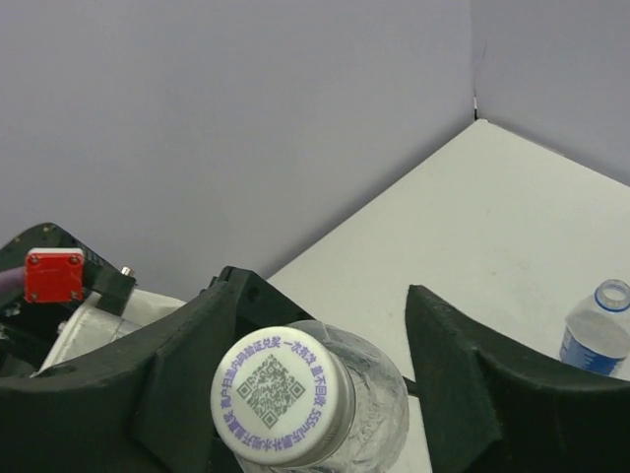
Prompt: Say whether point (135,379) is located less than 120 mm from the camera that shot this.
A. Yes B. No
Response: A

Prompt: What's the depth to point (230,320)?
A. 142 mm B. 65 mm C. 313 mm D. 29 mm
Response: A

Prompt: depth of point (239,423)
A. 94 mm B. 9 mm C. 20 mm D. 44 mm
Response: A

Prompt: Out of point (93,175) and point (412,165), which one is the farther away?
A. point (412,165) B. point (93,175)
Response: A

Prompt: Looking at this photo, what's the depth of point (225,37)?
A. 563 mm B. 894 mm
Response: A

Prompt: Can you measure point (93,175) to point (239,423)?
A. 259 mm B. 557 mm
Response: B

